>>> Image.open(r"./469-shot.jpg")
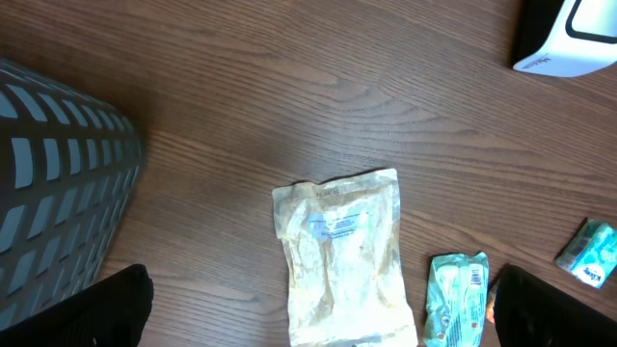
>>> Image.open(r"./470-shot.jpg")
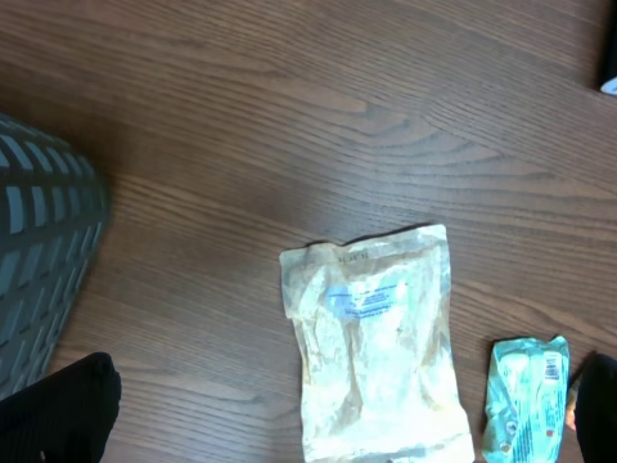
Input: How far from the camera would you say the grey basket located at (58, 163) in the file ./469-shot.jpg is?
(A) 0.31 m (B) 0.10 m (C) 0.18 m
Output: (C)
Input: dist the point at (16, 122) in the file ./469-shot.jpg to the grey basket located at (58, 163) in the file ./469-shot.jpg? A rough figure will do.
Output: 0.04 m
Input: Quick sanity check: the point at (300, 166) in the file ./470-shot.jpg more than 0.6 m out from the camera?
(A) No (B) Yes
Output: (A)
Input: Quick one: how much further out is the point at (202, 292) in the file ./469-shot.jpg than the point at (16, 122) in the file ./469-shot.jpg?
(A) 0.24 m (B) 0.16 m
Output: (A)
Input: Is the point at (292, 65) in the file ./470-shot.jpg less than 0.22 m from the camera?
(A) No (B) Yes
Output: (A)
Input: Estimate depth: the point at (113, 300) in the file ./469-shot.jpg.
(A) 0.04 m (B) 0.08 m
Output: (B)
